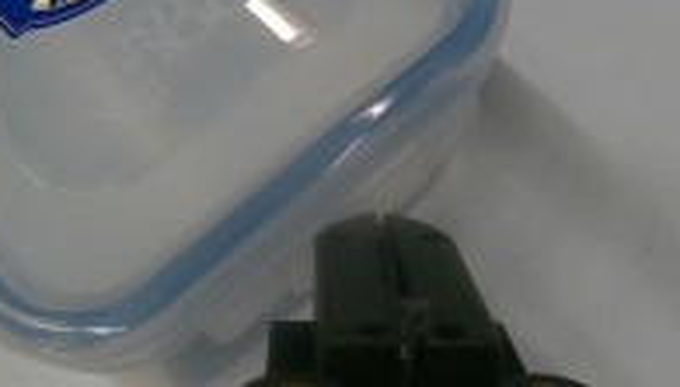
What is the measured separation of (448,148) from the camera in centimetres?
15.7

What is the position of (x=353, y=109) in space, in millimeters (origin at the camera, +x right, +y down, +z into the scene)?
(2, -11, 106)

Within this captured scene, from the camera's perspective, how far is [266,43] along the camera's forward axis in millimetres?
110

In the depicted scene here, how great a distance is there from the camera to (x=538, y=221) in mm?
150

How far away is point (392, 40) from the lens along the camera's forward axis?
0.110m

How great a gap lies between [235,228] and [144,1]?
0.040m

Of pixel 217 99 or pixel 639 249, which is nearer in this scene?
pixel 217 99

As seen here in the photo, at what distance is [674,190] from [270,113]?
8.9 centimetres

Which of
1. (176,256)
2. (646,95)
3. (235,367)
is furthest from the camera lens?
(646,95)

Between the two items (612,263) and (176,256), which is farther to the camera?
(612,263)

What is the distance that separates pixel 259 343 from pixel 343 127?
0.051 meters

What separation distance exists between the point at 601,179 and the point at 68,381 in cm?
11.1

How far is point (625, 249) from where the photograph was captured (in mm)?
146

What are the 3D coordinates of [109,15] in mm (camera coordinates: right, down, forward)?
(-34, -26, 113)

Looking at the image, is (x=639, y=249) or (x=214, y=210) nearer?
(x=214, y=210)

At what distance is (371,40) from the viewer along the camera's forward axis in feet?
0.361

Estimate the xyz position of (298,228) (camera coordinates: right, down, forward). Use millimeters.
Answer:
(-6, 5, 102)

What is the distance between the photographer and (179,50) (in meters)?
0.110

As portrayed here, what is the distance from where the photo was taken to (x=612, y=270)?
0.144 meters

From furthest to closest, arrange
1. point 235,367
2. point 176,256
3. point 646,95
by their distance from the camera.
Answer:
point 646,95 → point 235,367 → point 176,256

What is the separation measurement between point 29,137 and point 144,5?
0.087 feet

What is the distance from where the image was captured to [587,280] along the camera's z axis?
0.471ft

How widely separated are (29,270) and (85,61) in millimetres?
32
